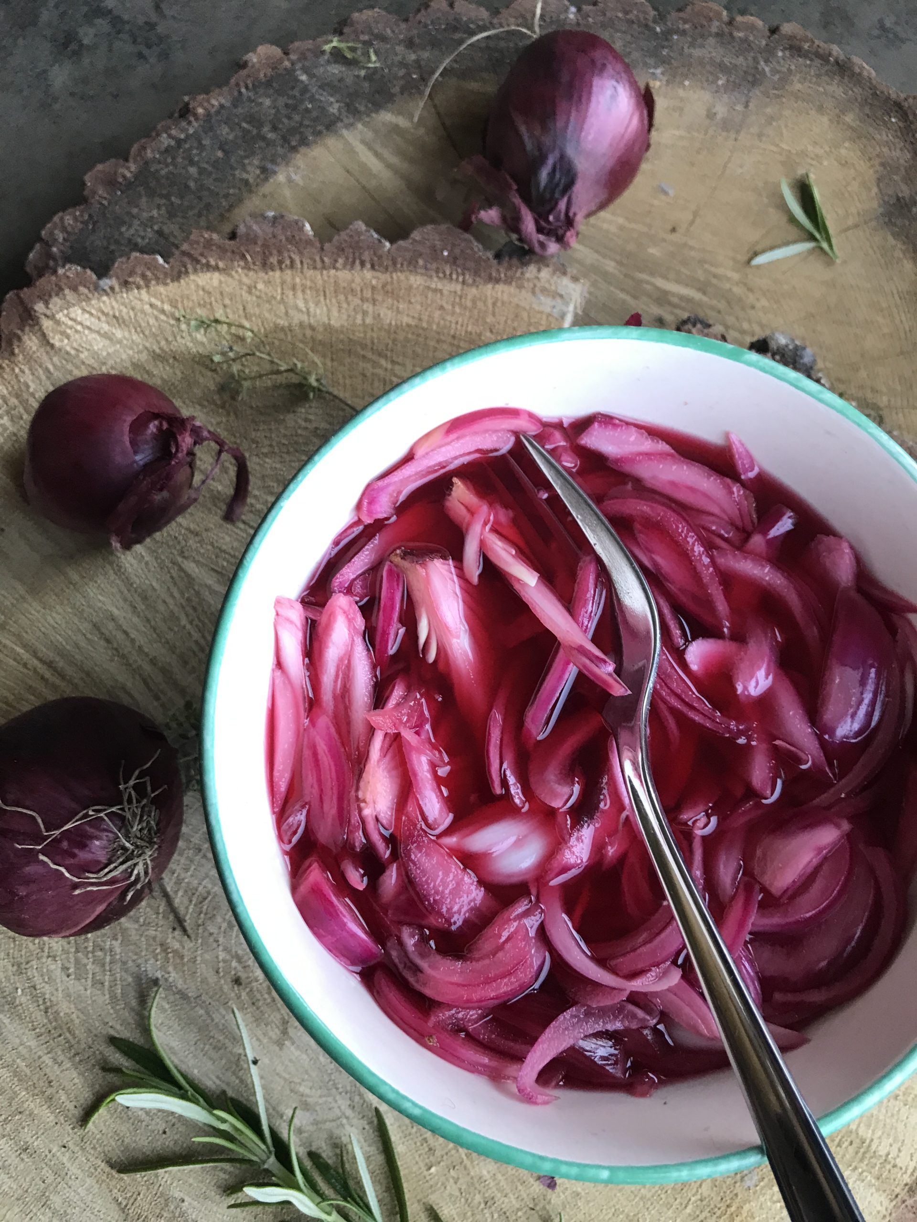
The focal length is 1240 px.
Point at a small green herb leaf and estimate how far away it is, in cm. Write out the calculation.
Pixel: (254, 1079)
Edge pixels: (234, 1006), (273, 1153)
Size in pixels = √((273 - 234)² + (1153 - 1006)²) = 152 px
Physical size ≈ 3.5 cm
Depth = focal length · physical size / size in pixels = 1240 · 3.5 / 152 = 28.6 cm
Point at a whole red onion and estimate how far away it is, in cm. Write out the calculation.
Pixel: (561, 140)
Edge pixels: (517, 237), (603, 39)
Size in pixels = √((603 - 517)² + (237 - 39)²) = 216 px
Physical size ≈ 5.2 cm
Depth = focal length · physical size / size in pixels = 1240 · 5.2 / 216 = 29.9 cm
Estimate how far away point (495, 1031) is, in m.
0.26
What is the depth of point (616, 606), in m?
0.27
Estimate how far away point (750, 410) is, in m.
0.27
